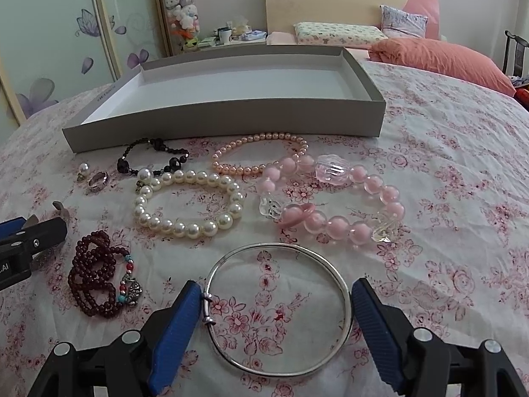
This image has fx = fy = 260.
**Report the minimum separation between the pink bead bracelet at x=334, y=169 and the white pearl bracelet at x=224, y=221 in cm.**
approx. 1.0 cm

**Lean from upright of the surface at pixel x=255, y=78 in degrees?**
approx. 89°

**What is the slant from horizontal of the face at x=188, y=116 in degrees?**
approx. 87°

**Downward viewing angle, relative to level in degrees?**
approx. 46°

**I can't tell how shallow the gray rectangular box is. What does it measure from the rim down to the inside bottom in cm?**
approx. 3.3 cm

